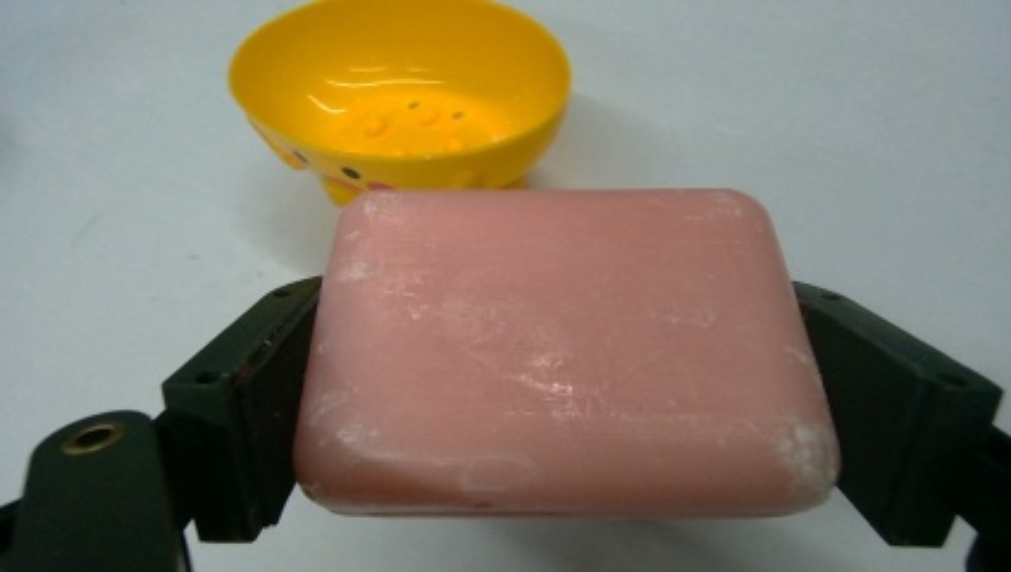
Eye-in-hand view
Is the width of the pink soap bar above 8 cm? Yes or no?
No
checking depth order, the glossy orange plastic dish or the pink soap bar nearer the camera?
The pink soap bar
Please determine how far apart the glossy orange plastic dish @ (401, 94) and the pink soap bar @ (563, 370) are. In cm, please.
16.6 cm
